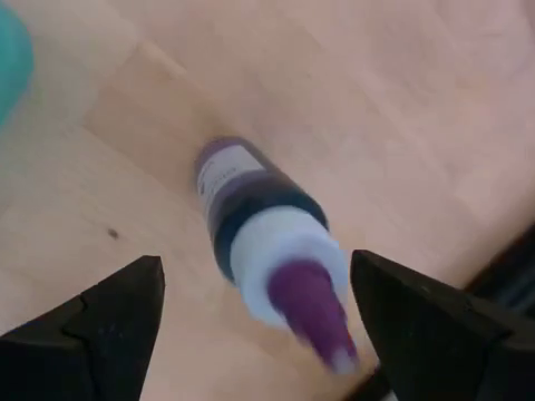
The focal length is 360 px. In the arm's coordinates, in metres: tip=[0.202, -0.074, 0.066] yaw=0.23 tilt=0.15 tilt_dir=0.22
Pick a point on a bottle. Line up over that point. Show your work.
Bottle: pixel (281, 260)
Where the gripper would land: (259, 262)
Gap right in the picture ≈ 0.000 m
Gap up in the picture ≈ 0.012 m
Picture right, in the arm's axes = (cos(yaw), sin(yaw)) = (cos(0.23), sin(0.23)) = (0.974, 0.228)
Picture up, in the arm's axes = (-sin(yaw), cos(yaw)) = (-0.228, 0.974)
Move = gap right × picture right + gap up × picture up = 0.000 × (0.974, 0.228) + 0.012 × (-0.228, 0.974) = (-0.003, 0.012) m
Goal = tip + move = (0.202, -0.074) + (-0.003, 0.012) = (0.199, -0.062) m
Distance to move = √((-0.003)² + 0.012²) = 0.012 m
Lined up to begin with (within 0.02 m)? 0.012 < 0.02, so yes
